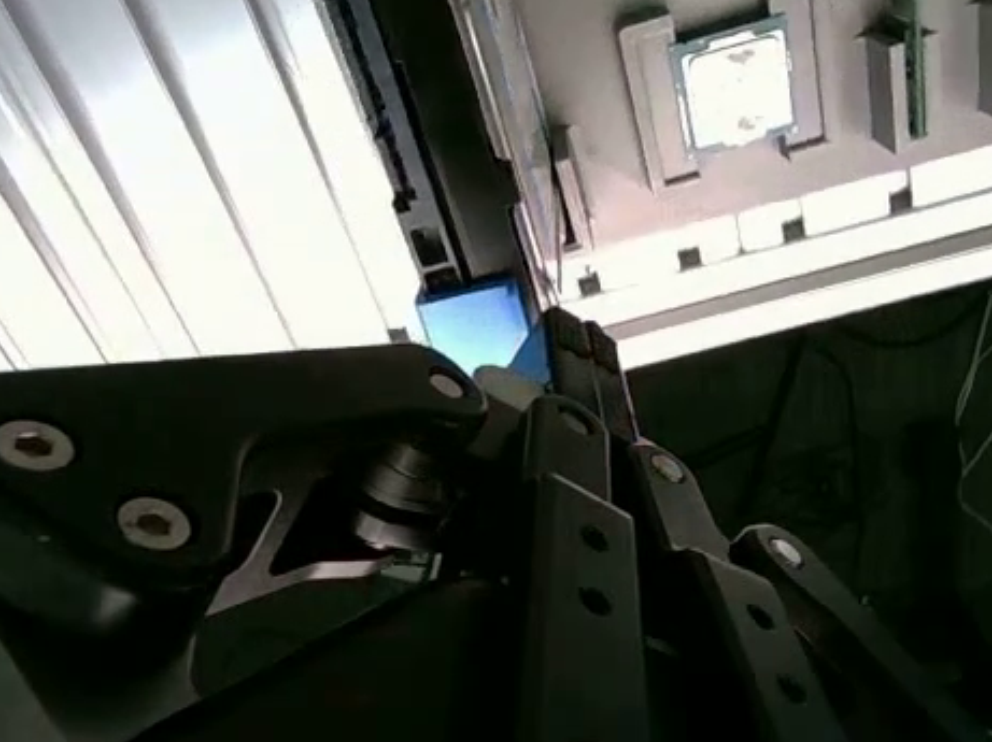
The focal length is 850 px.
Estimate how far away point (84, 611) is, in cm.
6.7
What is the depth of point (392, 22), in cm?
14.3
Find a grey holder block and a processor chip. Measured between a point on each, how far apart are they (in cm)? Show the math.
Grey holder block: pixel (646, 39), depth ≈ 27.0 cm
Processor chip: pixel (737, 72), depth ≈ 27.3 cm
Gap across the image ≈ 3.1 cm
Depth gap = 27.3 - 27.0 = 0.3 cm
Total distance = sqrt(gap across the image^2 + depth gap^2) = sqrt(3.1^2 + 0.3^2) = 3.1 cm
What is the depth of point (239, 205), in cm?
31.8
